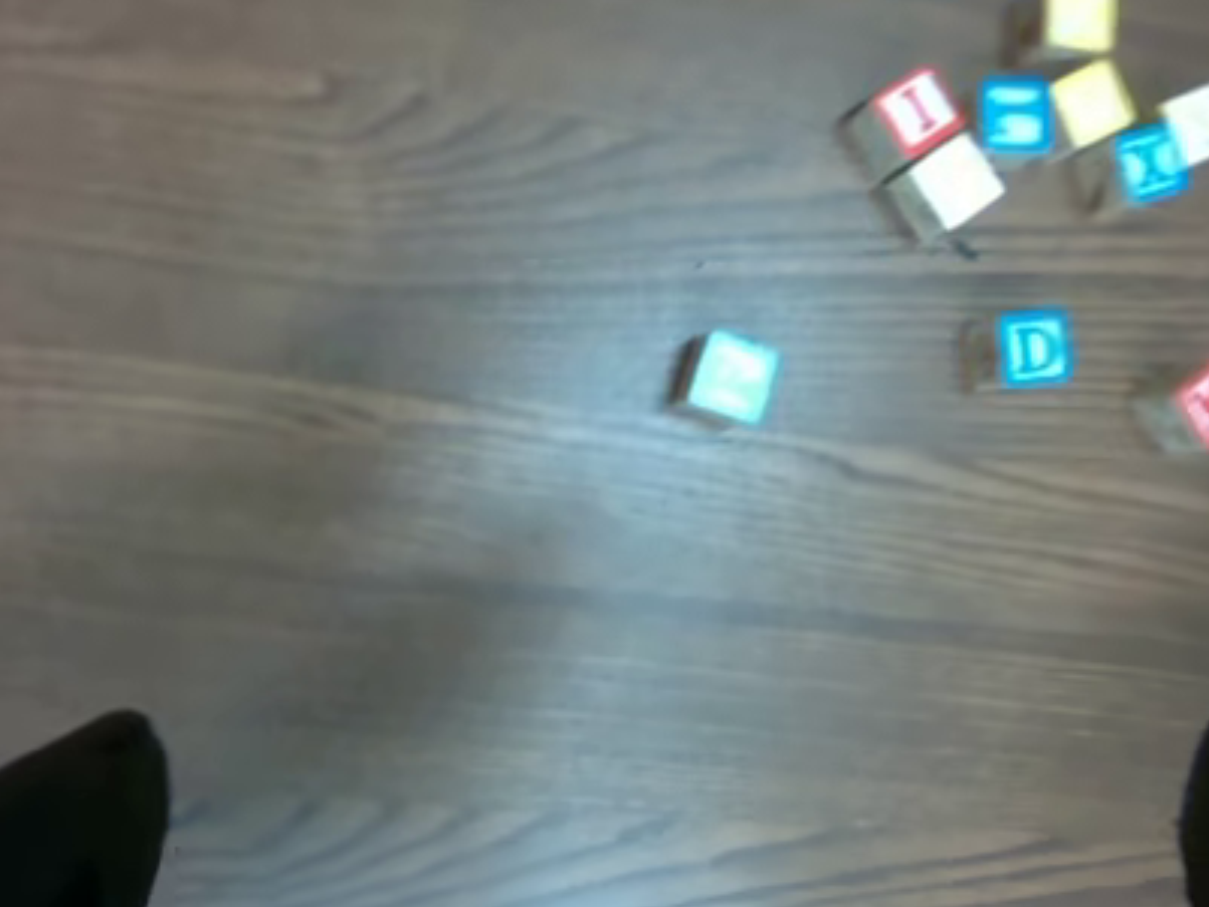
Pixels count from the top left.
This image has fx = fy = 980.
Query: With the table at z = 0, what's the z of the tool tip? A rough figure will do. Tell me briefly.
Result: The tips are 12 in up.
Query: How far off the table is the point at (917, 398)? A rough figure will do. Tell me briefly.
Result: It's 0 in up.
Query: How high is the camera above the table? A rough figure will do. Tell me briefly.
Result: It's 16 in up.
